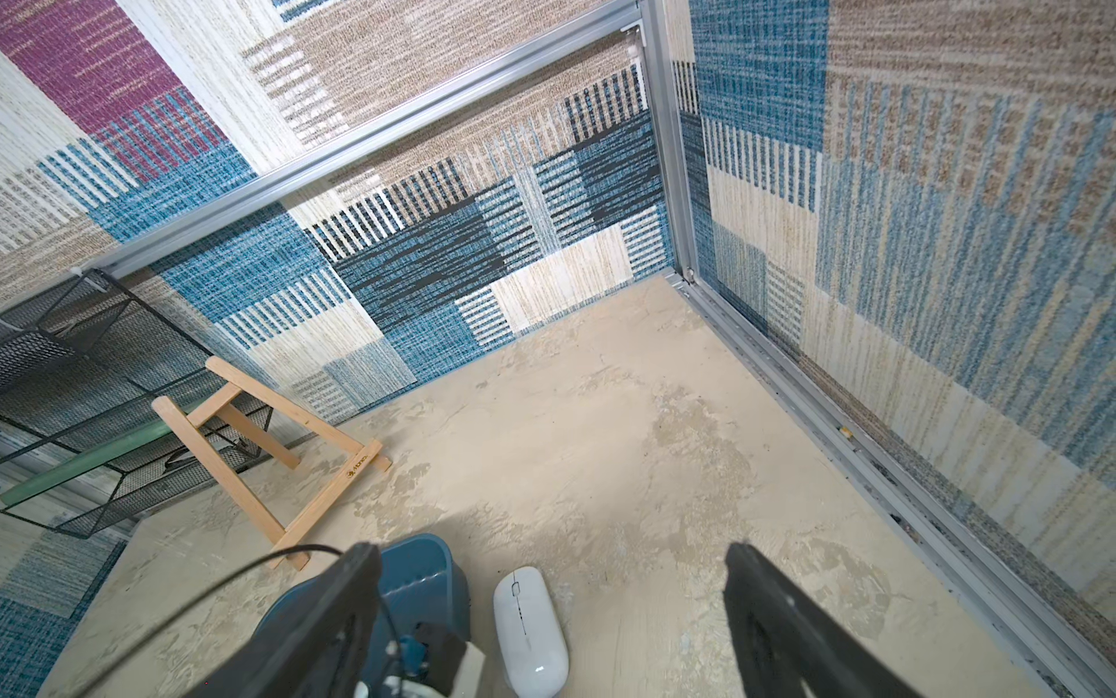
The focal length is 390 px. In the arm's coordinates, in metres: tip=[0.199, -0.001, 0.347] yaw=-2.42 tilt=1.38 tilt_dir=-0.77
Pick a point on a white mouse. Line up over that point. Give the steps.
White mouse: pixel (529, 633)
Spot straight below the gripper: below the image
Error right in the image ≈ -0.136 m
Error up in the image ≈ 0.088 m
Image right, in the arm's axes = (cos(yaw), sin(yaw)) = (cos(-2.42), sin(-2.42)) = (-0.751, -0.661)
Image up, in the arm's axes = (-sin(yaw), cos(yaw)) = (0.661, -0.751)
Move = error right × image right + error up × image up = -0.136 × (-0.751, -0.661) + 0.088 × (0.661, -0.751) = (0.160, 0.024) m
New position = tip + move = (0.199, -0.001) + (0.160, 0.024) = (0.359, 0.023) m
Distance to move = √(0.160² + 0.024²) = 0.162 m
Lined up already (within 0.02 m)? 0.162 ≥ 0.02, so no
